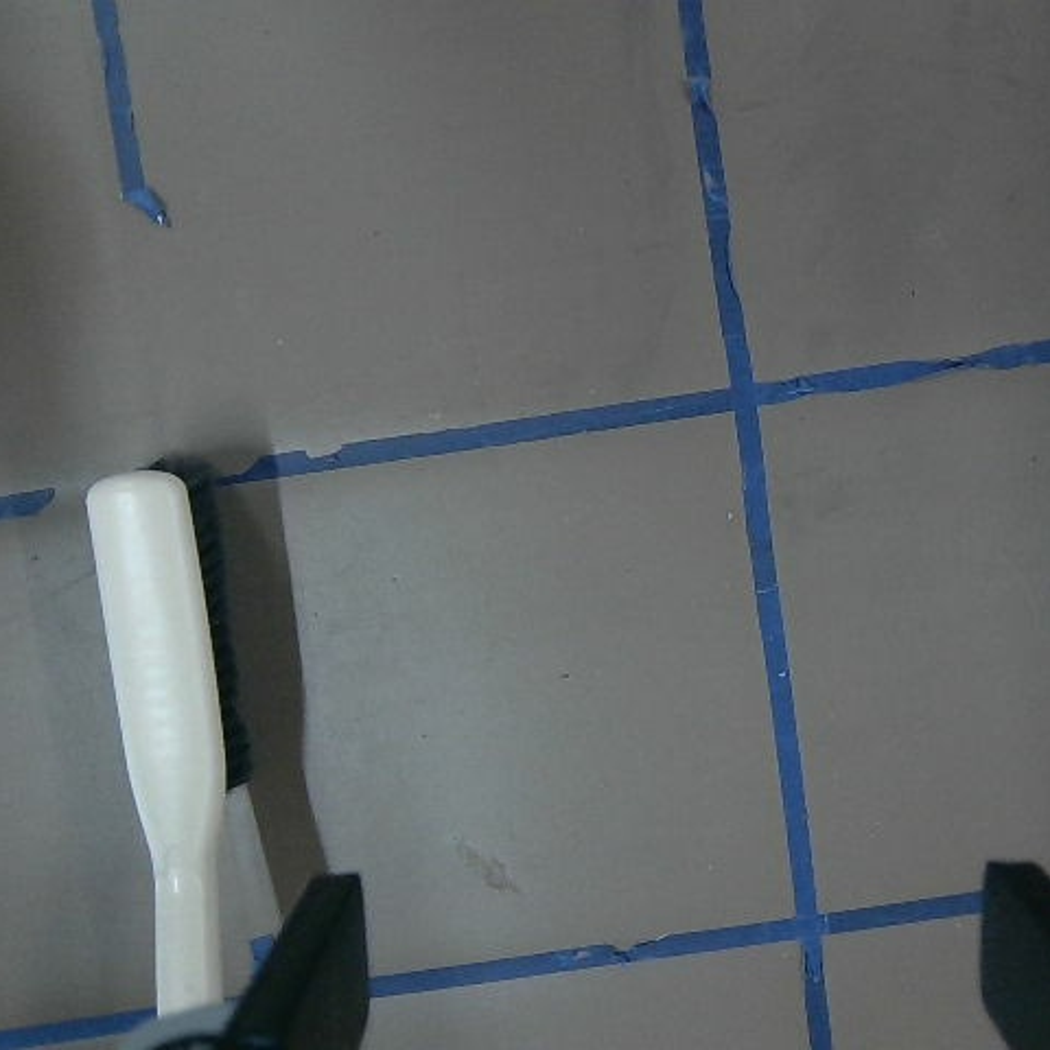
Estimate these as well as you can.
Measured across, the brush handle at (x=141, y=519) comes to 0.037 m.
